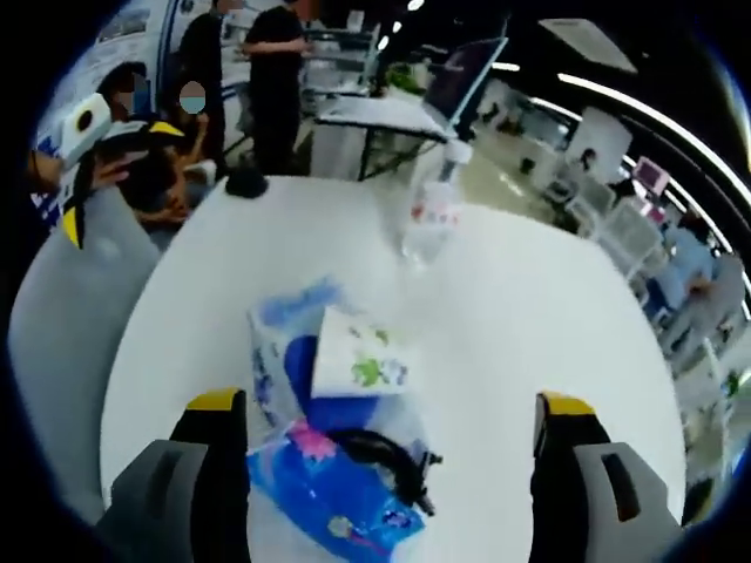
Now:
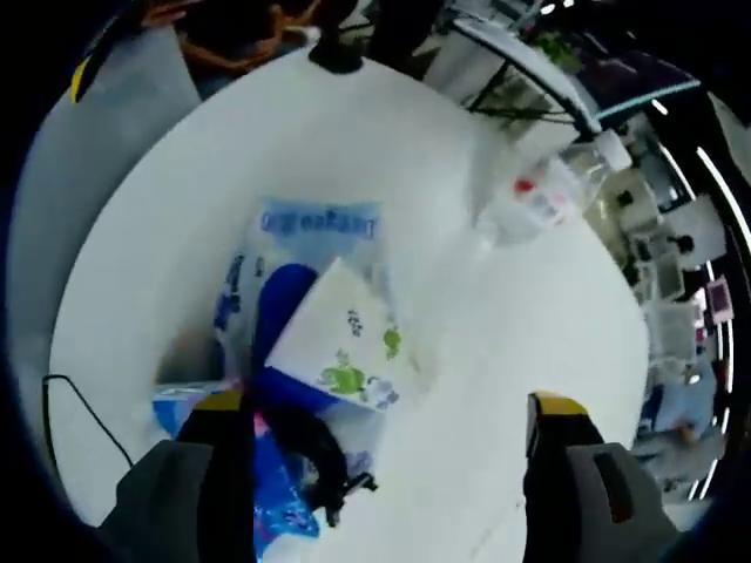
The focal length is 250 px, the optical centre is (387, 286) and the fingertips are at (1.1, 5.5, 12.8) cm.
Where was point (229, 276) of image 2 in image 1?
[254, 365]
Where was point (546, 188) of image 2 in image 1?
[430, 205]
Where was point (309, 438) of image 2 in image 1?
[370, 446]
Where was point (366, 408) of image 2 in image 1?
[395, 394]
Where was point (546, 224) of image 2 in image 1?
[446, 228]
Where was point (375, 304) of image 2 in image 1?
[359, 317]
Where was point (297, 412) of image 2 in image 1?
[352, 430]
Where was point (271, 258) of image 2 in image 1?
[280, 340]
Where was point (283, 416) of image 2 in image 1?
[342, 434]
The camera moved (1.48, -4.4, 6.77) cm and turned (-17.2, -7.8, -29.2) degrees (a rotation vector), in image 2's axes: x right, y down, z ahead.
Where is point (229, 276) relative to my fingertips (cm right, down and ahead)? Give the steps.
Match in image 1: (254, 365)
Lens distortion: large, but it has little effect on this depth
Without the rotation = (254, 365) rotated by (17.2, 7.8, 29.2) degrees = (293, 228)
Disparity in x = 293 − 229 = 64 px
Pixels from centre = 293 − 387 = -94 px
Depth = (focal length × move right − pixels from centre × move ahead) / disparity = (250 × 1.48 − (-94) × 6.77) / 64 = (370 − (-636.38)) / 64 = 1006.38 / 64 = 15.7 cm
Right of the camera ≈ -11.6 cm
Down from the camera ≈ -0.8 cm
From the fingertips = (right, down, depth) − fingertips = (-11.6, -0.8, 15.7) − (1.1, 5.5, 12.8) = (-12.7, -6.3, 2.9) cm
Between the fingers? no
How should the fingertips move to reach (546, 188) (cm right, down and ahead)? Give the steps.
Match in image 1: (430, 205)
Lens distortion: too large to triangulate
Estimated depth ≈ 16.3 cm
Right of the camera ≈ 13.1 cm
Down from the camera ≈ -8.1 cm
From the fingertips = (right, down, depth) − fingertips = (13.1, -8.1, 16.3) − (1.1, 5.5, 12.8) = (12.0, -13.6, 3.5) cm
Between the fingers? no
